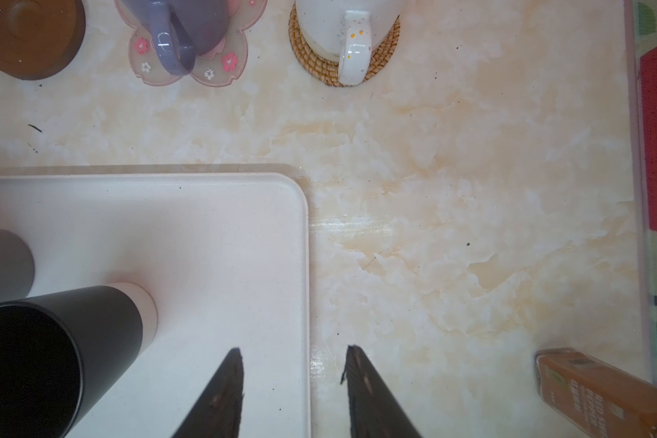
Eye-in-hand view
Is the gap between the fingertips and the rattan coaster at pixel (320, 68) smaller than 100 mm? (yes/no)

no

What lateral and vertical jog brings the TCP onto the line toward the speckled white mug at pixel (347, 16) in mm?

36 mm to the right, 117 mm up

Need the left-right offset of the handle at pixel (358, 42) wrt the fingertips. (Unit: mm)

41 mm to the right

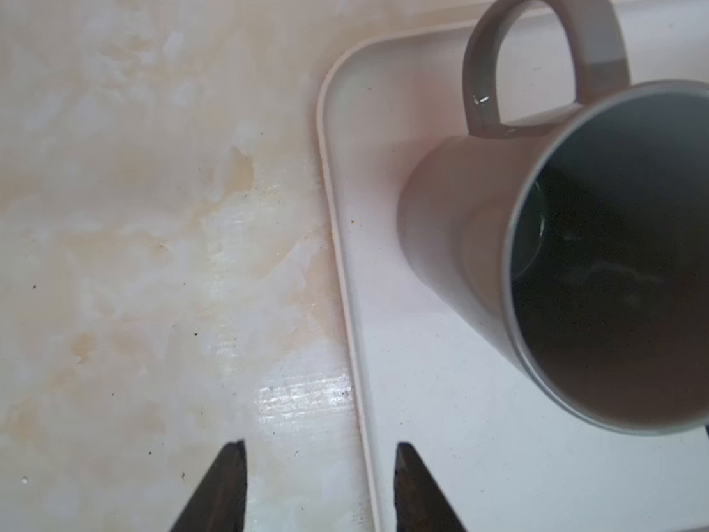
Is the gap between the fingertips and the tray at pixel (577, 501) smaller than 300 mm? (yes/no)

yes

